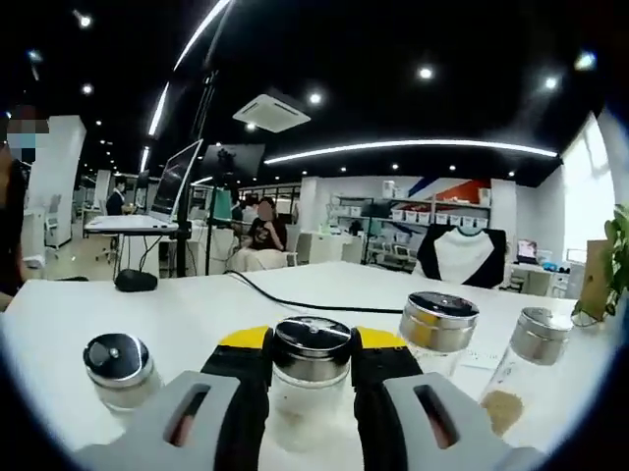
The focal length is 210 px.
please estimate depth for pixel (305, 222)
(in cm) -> 561
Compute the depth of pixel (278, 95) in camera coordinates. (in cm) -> 235
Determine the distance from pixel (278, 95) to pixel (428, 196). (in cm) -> 401
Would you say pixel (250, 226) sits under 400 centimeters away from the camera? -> Yes.
